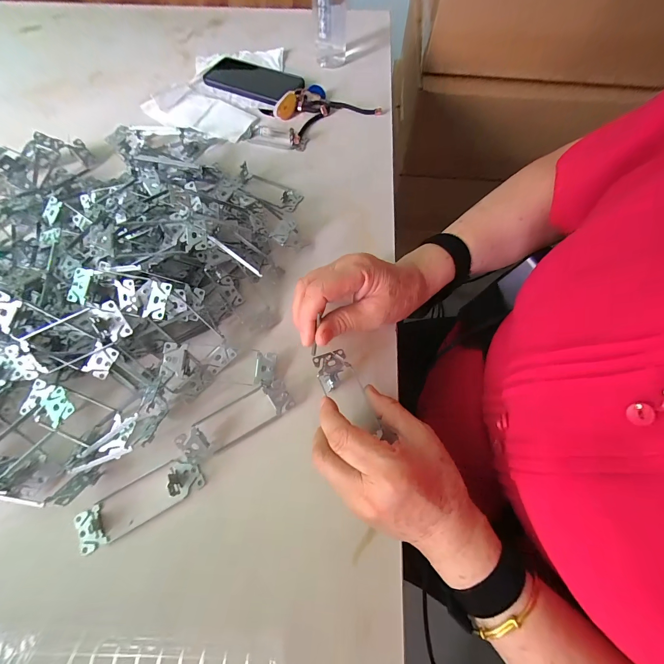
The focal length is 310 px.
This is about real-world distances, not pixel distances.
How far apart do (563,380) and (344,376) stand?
17.9 cm

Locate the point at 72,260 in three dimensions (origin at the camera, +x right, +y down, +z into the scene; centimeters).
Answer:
(-25.9, -7.1, 30.6)

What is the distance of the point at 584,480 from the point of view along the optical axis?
0.18m

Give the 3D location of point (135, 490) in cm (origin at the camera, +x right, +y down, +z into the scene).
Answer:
(-17.5, 14.1, 27.3)

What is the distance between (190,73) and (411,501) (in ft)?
2.38

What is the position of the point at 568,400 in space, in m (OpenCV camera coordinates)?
(0.148, 0.043, 0.192)

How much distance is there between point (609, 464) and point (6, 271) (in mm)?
549

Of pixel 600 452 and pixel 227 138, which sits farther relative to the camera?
pixel 227 138

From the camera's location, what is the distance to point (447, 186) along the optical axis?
88.3 centimetres

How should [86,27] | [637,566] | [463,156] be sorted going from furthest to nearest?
[463,156]
[86,27]
[637,566]

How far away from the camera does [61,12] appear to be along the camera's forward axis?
0.60 metres

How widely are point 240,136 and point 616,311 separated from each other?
0.51 metres

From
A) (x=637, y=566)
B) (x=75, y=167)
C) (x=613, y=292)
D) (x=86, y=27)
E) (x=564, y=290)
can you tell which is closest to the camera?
(x=637, y=566)

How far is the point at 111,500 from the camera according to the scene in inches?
10.57

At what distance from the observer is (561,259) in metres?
0.23

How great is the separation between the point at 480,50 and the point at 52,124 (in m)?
0.84

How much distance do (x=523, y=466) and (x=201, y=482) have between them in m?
0.26

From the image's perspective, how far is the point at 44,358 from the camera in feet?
0.91

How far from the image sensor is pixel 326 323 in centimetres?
26.3

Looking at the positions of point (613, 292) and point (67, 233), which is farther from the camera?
point (67, 233)

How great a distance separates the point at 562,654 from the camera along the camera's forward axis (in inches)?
7.94

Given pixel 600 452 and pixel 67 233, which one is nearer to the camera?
pixel 600 452

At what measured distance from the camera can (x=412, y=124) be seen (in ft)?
2.37
